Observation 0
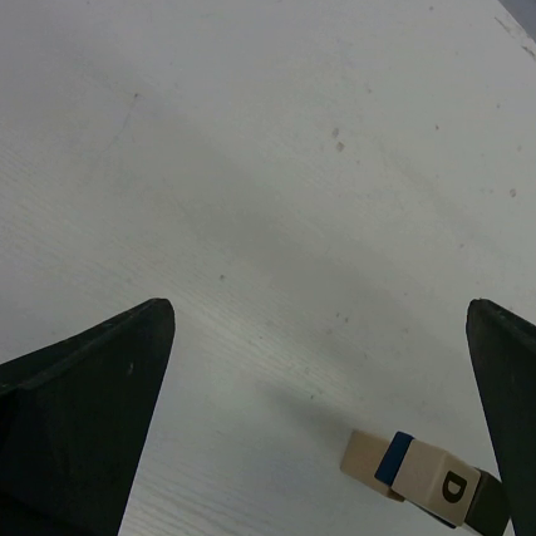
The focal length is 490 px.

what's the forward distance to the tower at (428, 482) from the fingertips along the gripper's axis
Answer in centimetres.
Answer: 0.6
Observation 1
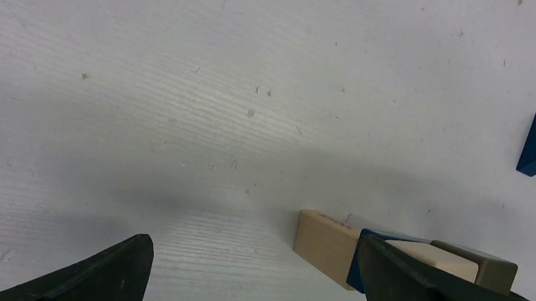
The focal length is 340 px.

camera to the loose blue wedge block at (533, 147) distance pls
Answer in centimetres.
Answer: 32.3
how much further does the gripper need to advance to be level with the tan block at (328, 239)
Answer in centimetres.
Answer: 3.9
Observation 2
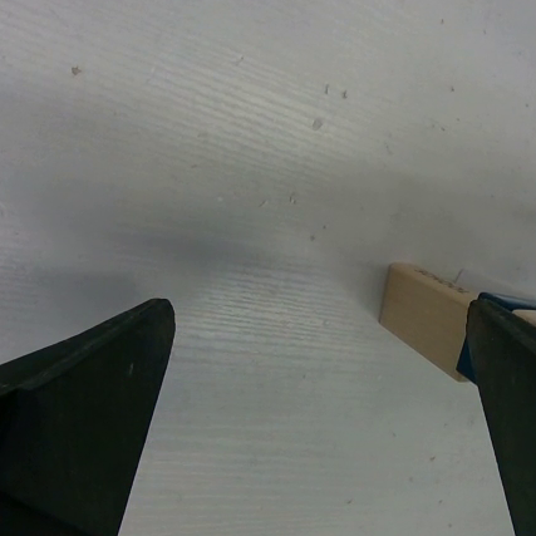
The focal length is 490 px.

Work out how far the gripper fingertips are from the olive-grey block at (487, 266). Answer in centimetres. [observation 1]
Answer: 10.7
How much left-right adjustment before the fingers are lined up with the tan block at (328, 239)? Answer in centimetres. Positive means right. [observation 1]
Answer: 4.3
